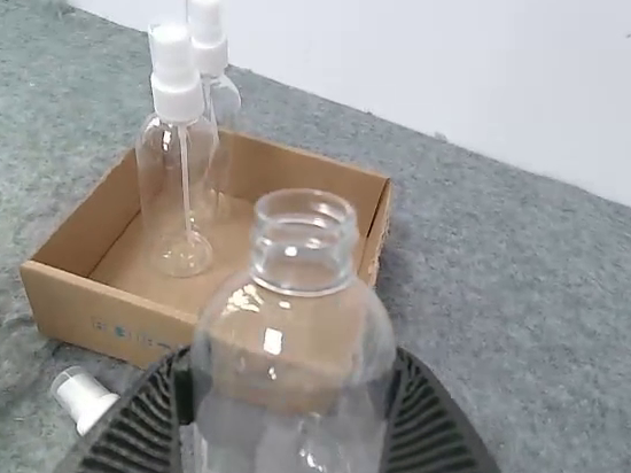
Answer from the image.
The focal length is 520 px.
Q: How far is the spot at pixel 137,103 from me, looking through this camera, in cm? Digits only.
A: 44.0
Q: I need to know which of the spot at pixel 597,361 and the spot at pixel 614,17 is farther from the camera.
A: spot at pixel 614,17
Q: Let me know whether the spot at pixel 285,179 is farther from the camera than 20cm. Reply YES or NO.
A: YES
Q: Estimate how far from the lens the spot at pixel 94,187 is. In cm, please. Digits only.
A: 28.1
Q: Measure how far the spot at pixel 94,187 and the spot at pixel 137,103 are from each other. In cm, please. Digits only.
A: 18.3
Q: Camera-wise, the spot at pixel 458,229 or the spot at pixel 186,110, which is closer?
A: spot at pixel 186,110
Q: How much is the distance from the spot at pixel 186,110 to the spot at pixel 597,361, in cm? Digits only.
A: 28.8
